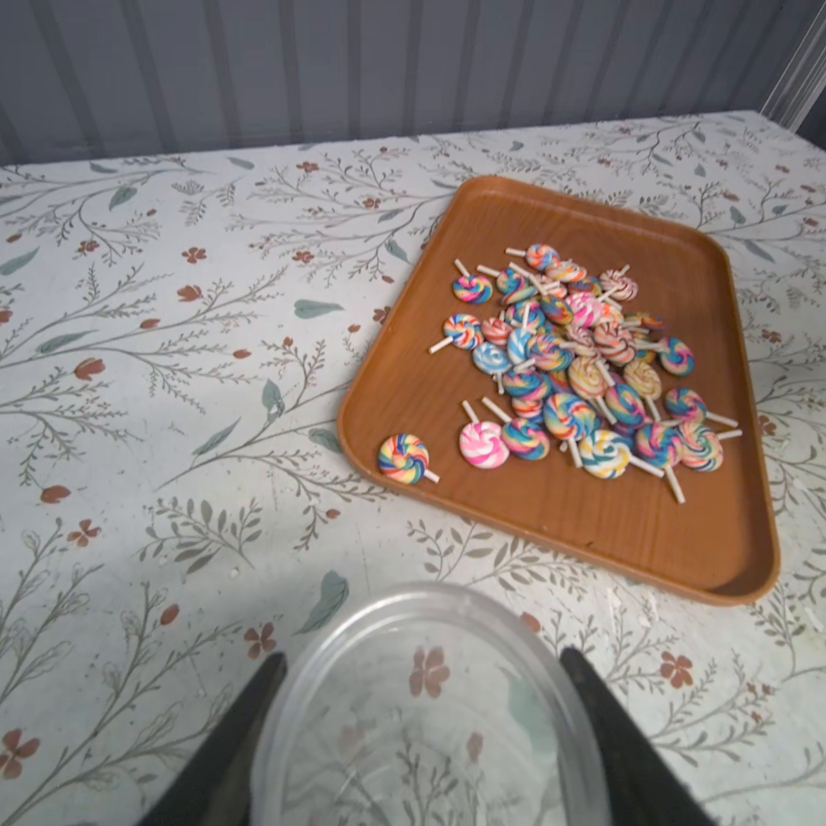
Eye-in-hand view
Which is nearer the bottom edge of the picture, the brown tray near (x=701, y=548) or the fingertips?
the fingertips

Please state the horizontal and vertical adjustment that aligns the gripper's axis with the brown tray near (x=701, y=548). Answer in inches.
5.4 in to the right, 2.8 in down

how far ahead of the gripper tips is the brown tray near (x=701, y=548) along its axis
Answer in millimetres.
roughly 111 mm

